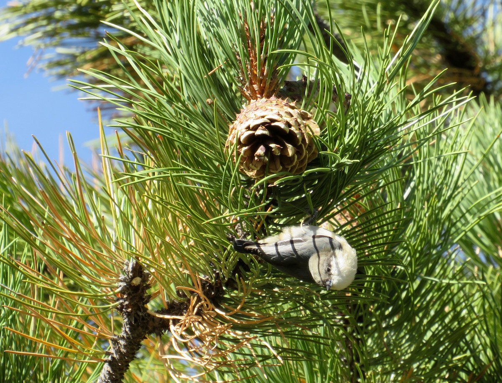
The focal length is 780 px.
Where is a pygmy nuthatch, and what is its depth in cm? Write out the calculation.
Location: (306, 255)
Endpoints: (232, 239), (357, 266)
Apparent size = √((357 − 232)² + (266 − 239)²) = 128 px
Physical size ≈ 9.4 cm
Distance from the camera = focal length × physical size / apparent size = 780 × 9.4 / 128 = 57.3 cm
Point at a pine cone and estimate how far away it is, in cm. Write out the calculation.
Location: (272, 138)
Endpoints: (226, 141), (318, 134)
Apparent size = √((318 − 226)² + (141 − 134)²) = 92 px
Physical size ≈ 6.4 cm
Distance from the camera = focal length × physical size / apparent size = 780 × 6.4 / 92 = 54.3 cm
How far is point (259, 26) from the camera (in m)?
0.593
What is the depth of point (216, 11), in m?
0.598
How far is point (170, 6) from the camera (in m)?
0.589
